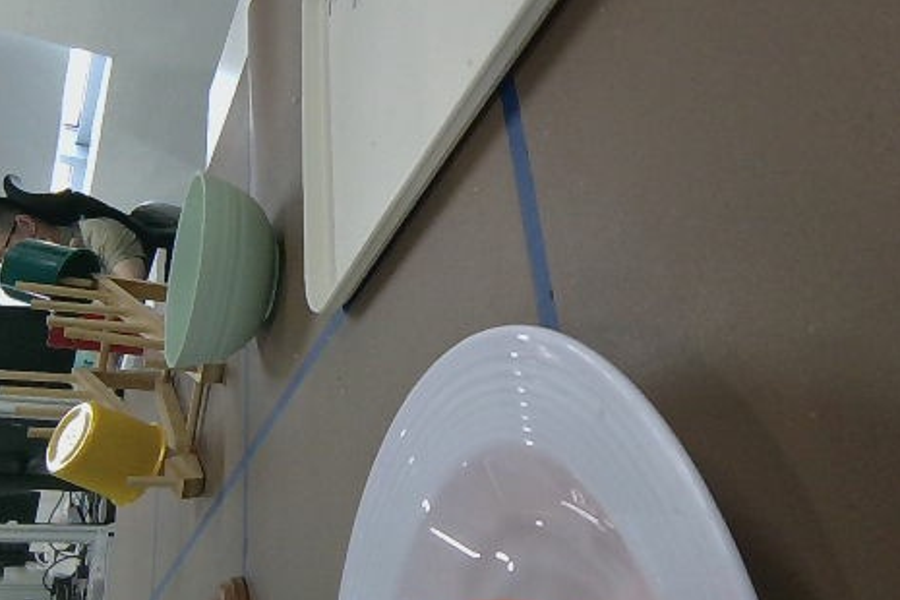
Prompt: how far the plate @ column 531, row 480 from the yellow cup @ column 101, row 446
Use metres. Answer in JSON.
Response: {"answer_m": 0.615}

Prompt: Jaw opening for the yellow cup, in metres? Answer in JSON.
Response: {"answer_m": 0.089}

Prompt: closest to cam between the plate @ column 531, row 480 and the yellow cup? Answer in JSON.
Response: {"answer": "plate"}

